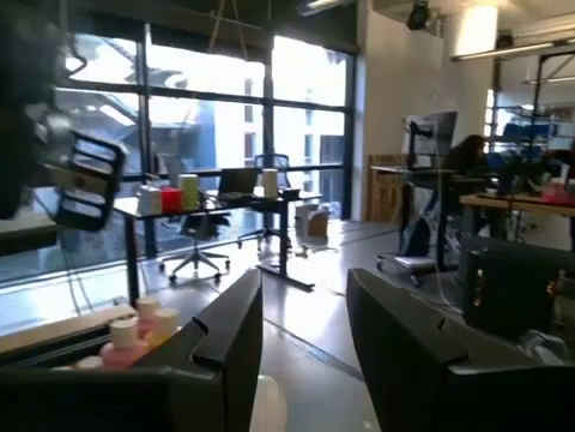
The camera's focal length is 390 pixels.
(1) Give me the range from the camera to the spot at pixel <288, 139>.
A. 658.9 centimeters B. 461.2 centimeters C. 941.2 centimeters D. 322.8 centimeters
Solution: B
